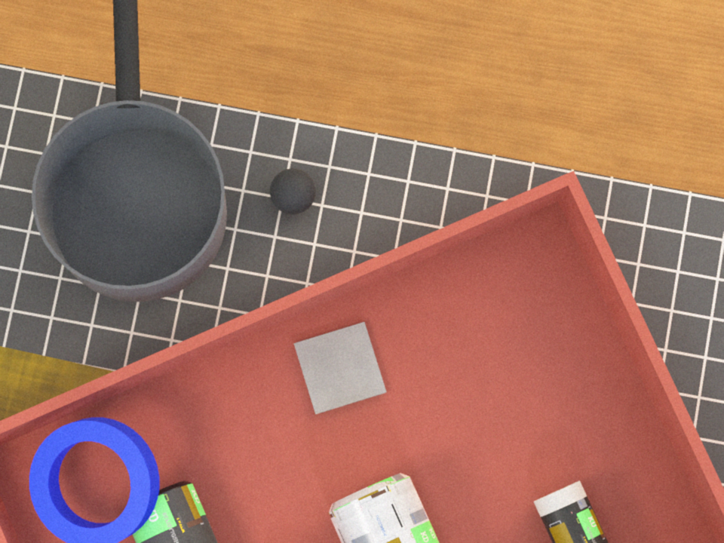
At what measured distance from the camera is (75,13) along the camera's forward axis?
8.298 ft

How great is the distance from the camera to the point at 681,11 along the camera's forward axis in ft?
8.368

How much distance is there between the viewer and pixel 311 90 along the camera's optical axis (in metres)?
2.520

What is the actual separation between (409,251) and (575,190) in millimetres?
159

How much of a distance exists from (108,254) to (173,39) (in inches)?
34.09

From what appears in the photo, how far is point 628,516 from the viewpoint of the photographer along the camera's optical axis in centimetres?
168.9

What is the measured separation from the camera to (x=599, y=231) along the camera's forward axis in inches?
65.24

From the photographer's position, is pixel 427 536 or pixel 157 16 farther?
pixel 157 16

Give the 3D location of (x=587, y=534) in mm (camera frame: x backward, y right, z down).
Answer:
(-1641, 200, 233)

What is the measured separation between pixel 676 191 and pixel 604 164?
2.544 feet

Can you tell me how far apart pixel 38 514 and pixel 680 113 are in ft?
4.064

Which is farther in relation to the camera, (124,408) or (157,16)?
(157,16)

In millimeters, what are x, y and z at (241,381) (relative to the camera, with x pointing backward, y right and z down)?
(-1700, -111, 102)

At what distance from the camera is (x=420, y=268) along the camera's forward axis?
1721 mm

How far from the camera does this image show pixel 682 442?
1657 mm

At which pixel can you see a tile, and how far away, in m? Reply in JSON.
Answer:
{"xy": [339, 368], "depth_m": 1.698}

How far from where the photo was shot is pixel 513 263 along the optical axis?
5.656 ft

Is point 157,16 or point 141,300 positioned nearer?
point 141,300
